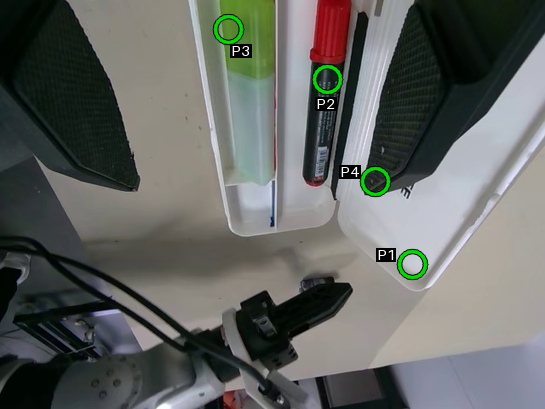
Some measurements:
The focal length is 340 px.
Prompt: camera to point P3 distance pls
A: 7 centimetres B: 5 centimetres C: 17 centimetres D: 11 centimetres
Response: C

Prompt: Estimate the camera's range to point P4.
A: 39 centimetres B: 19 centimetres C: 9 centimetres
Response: C

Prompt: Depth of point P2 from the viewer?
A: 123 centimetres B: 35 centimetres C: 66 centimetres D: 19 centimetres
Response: D

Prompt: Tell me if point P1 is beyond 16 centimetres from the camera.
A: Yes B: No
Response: A

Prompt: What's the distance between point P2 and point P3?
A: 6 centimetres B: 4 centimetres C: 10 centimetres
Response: A

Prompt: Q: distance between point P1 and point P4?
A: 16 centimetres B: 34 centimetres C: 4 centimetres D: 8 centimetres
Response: A

